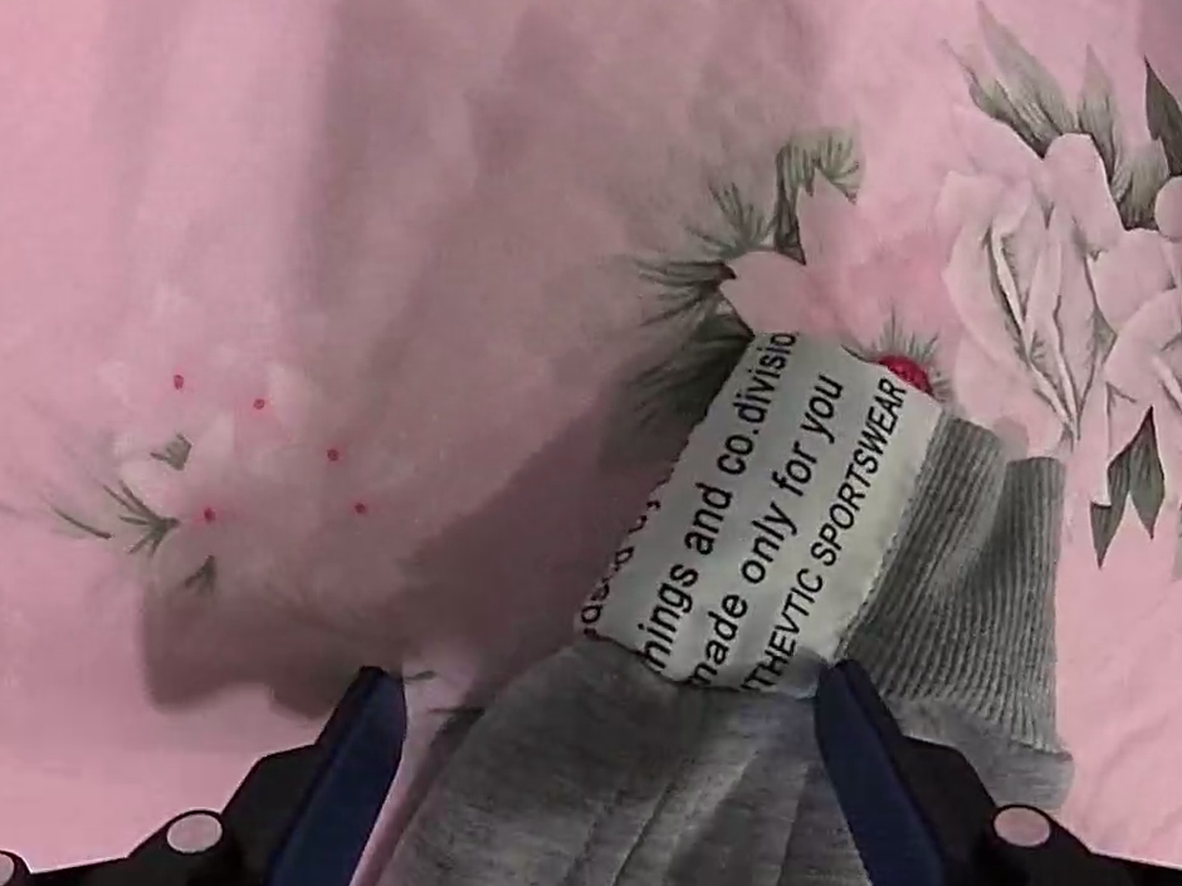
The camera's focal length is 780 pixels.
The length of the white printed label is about 57 mm.
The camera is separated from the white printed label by 115 mm.
